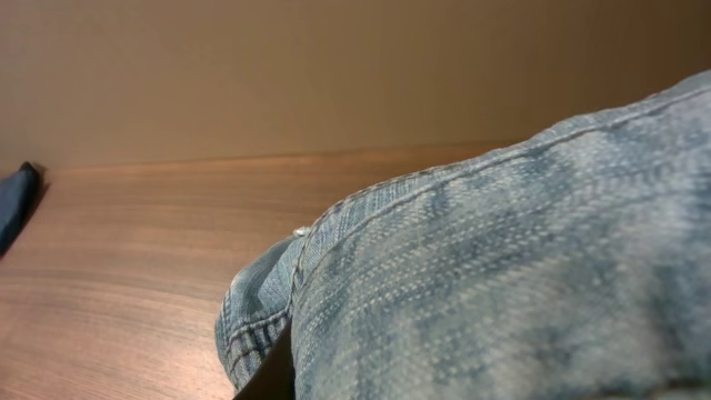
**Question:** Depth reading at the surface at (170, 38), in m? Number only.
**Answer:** 0.416

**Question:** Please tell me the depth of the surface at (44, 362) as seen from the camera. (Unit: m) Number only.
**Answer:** 0.430

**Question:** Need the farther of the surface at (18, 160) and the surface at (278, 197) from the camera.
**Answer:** surface at (18, 160)

